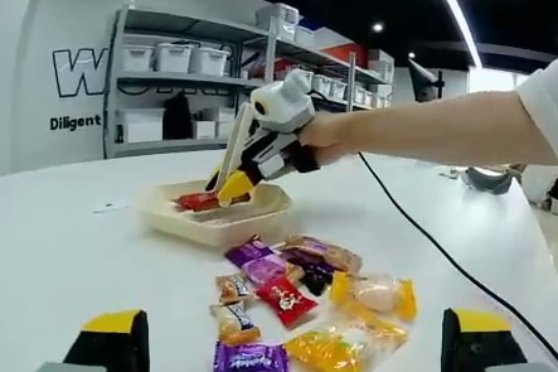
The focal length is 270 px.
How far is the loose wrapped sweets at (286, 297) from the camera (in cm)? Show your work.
Real span: about 2.4 cm
Endpoints: (273, 310), (297, 288)
Span in pixels = sqrt((297 - 273)^2 + (310 - 288)^2) = 33 px
Distance from the camera = focal length * real span / span in pixels = 270 * 2.4 / 33 = 19.6 cm
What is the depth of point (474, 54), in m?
3.28
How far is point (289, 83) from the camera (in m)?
0.32
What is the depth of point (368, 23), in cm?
368.1
